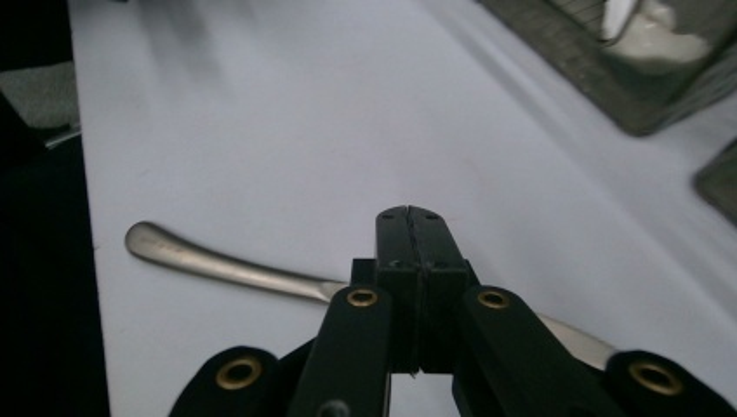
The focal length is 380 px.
Distance from the spot at (x=214, y=251) to the spot at (x=560, y=157), in cm? Tell me briefly.
Around 17.2 centimeters.

Tell me if the spot at (x=461, y=362) is farther away than the spot at (x=560, y=157). True or false?
false

camera to the spot at (x=607, y=181) distance pls
In cm, please. Tell me briefly.
About 17.3 centimeters from the camera.

